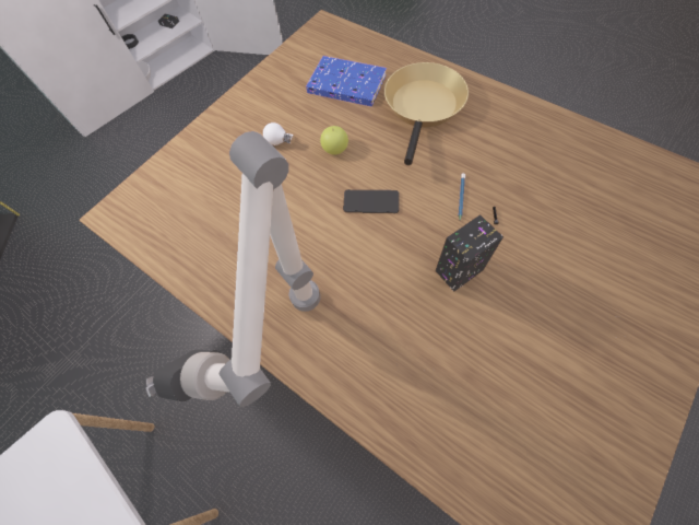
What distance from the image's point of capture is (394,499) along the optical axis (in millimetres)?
1270

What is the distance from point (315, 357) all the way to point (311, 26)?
1140mm

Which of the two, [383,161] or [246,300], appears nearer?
[246,300]

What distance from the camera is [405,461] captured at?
29.59 inches

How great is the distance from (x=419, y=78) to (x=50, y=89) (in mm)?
1739

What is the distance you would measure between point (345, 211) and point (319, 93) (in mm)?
438

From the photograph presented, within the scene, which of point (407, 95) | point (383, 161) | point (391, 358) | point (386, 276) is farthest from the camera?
point (407, 95)

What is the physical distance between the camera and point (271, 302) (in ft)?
2.986

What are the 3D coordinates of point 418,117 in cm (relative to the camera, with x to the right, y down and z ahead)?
(20.2, -42.2, 113.3)

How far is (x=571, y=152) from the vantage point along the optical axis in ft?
3.454

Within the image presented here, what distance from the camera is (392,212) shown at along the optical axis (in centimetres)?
99.4

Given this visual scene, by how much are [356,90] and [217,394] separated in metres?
0.939

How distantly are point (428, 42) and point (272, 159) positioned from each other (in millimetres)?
2185

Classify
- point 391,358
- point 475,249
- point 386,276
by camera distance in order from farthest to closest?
point 386,276 > point 391,358 > point 475,249

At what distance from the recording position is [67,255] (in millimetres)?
1746

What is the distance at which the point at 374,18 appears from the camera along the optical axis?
7.767 feet

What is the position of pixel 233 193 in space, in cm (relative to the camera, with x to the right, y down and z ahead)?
(-31.6, -18.8, 105.5)

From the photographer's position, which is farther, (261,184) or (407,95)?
(407,95)

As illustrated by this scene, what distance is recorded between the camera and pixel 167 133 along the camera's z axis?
2.038 metres

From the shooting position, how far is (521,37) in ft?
7.275

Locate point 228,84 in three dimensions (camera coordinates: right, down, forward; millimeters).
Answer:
(-676, -994, 2178)

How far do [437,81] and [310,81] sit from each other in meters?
0.388

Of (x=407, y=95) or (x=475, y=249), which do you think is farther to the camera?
(x=407, y=95)
